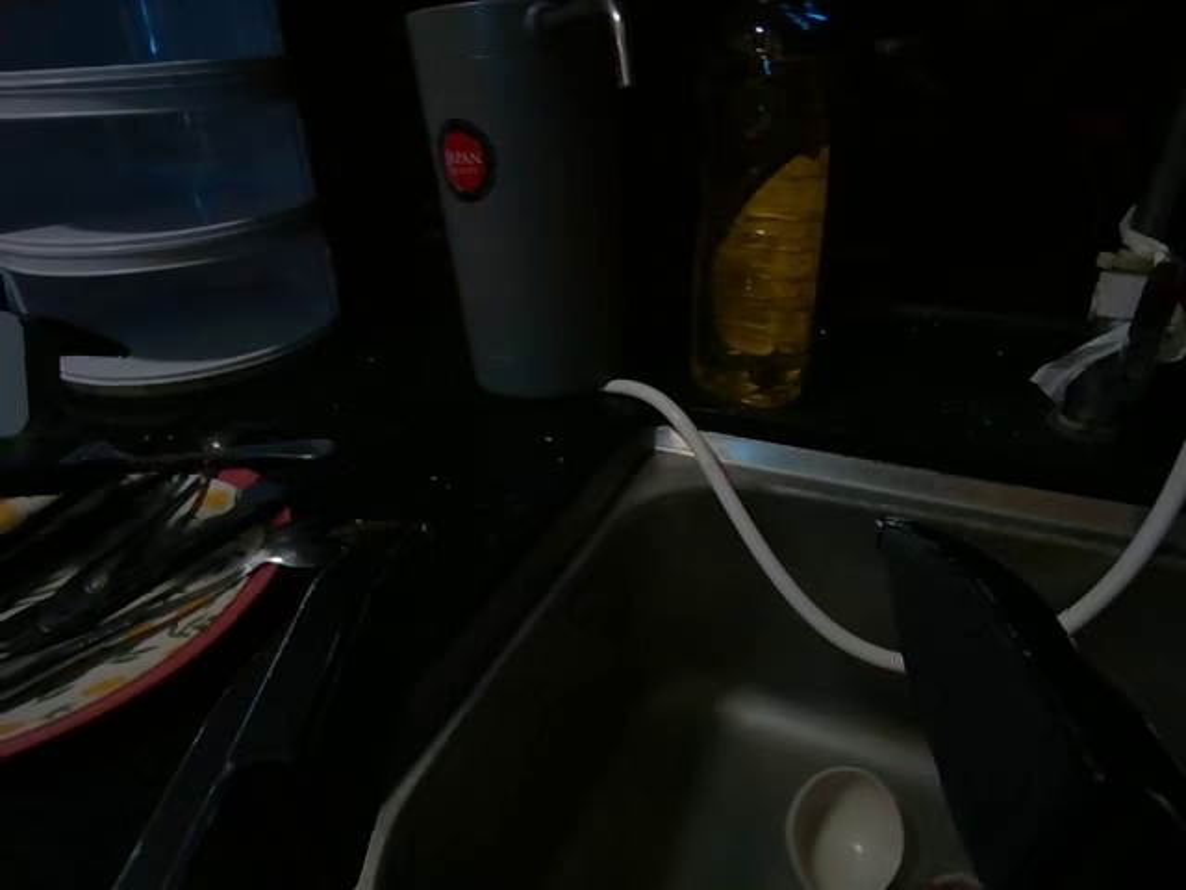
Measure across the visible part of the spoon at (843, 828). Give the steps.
Actual size ~ 6.8 cm
Edge pixels: (786, 828), (903, 828)
Apparent size = 903 - 786 = 117 px
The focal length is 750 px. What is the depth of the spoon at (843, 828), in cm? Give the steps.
Depth = focal length * actual size / apparent size = 750 * 6.8 / 117 = 43.6 cm
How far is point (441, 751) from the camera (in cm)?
30.6
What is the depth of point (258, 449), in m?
0.429
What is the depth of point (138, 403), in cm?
53.3
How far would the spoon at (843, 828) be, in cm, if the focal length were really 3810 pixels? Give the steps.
Depth = focal length * actual size / apparent size = 3810 * 6.8 / 117 = 221.4 cm
